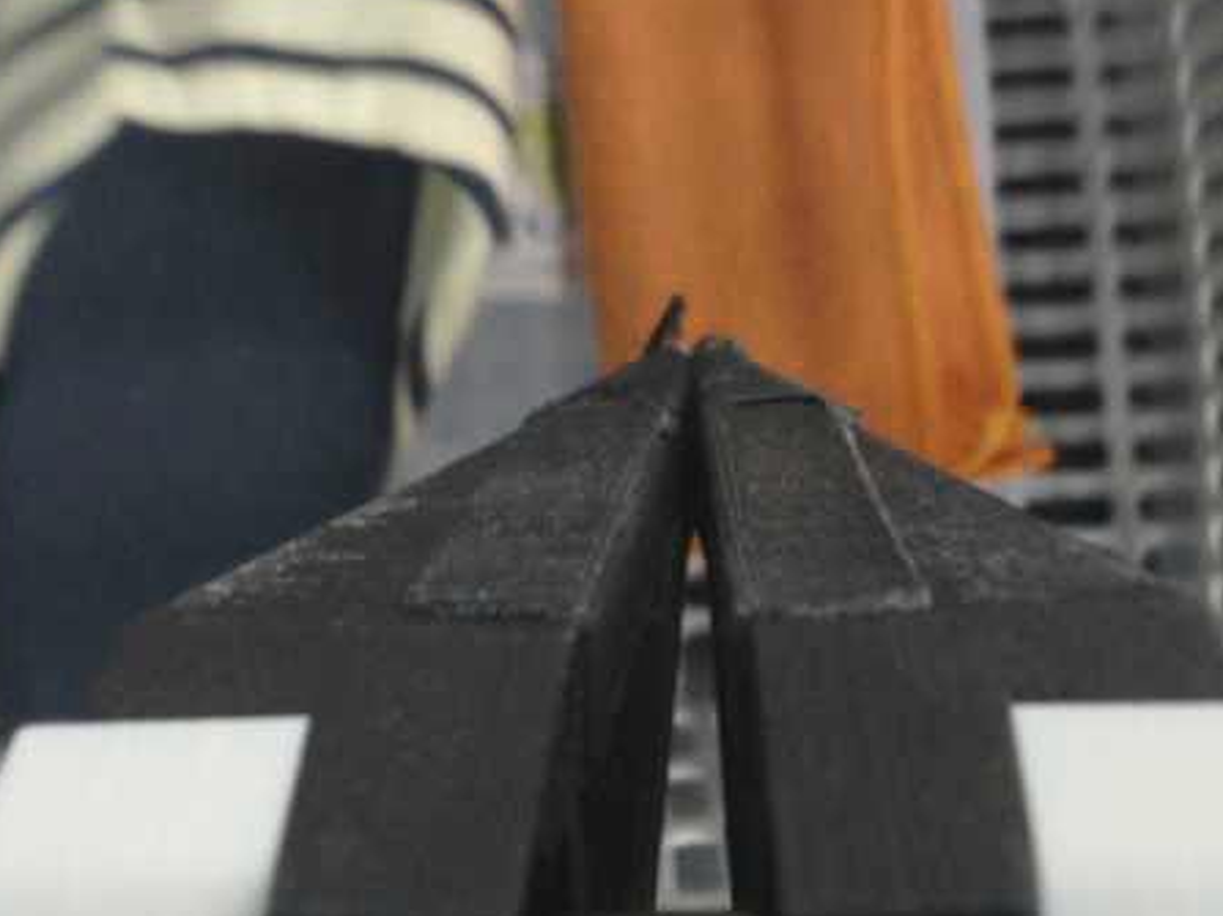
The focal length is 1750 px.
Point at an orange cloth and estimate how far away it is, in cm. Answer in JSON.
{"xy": [760, 72], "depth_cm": 35.8}
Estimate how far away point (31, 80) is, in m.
0.342
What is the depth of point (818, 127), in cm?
35.3
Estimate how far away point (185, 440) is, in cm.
34.2
